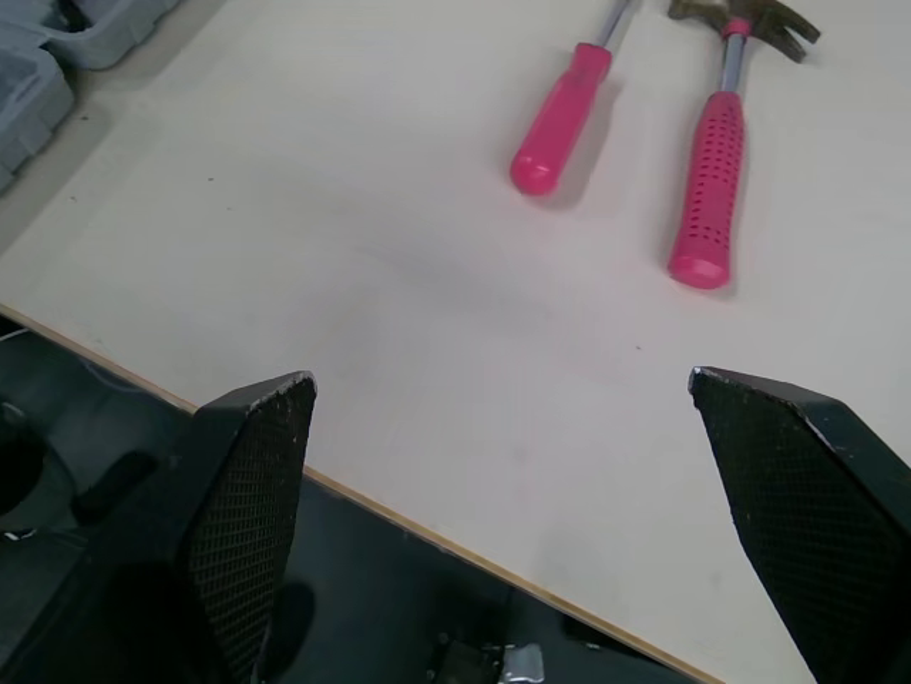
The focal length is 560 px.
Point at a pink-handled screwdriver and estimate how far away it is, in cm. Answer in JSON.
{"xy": [545, 150], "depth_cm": 22.8}
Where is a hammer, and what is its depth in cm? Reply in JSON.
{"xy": [701, 257], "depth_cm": 21.4}
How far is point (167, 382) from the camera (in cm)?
20.1
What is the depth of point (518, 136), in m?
0.252
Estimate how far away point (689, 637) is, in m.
0.171
